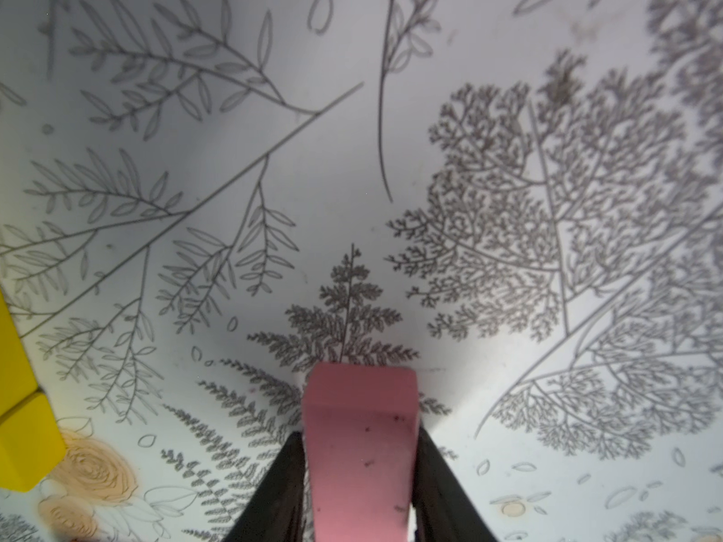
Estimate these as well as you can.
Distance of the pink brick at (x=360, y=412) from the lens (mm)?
79 millimeters

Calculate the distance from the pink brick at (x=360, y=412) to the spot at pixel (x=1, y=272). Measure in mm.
110 millimeters

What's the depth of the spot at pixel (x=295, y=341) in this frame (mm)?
87 millimeters

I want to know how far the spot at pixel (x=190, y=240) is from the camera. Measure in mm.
77 millimeters

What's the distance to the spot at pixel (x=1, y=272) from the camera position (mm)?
86 millimeters

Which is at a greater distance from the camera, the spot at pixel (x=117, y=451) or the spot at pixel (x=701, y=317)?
the spot at pixel (x=117, y=451)

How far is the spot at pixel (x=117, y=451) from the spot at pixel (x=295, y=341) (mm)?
91 millimeters

